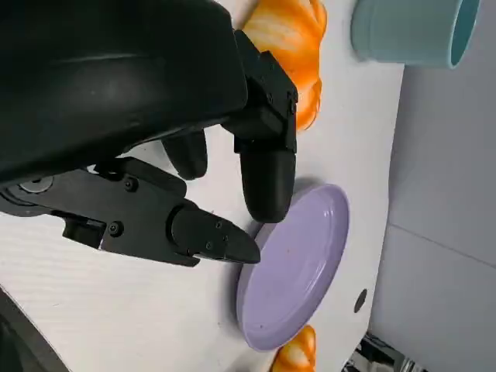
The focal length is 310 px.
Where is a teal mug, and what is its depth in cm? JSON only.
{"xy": [411, 32], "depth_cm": 25.7}
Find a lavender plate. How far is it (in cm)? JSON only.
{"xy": [298, 267], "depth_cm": 37.4}
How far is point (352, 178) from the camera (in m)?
0.418
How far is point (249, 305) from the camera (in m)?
0.310
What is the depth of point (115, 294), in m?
0.200
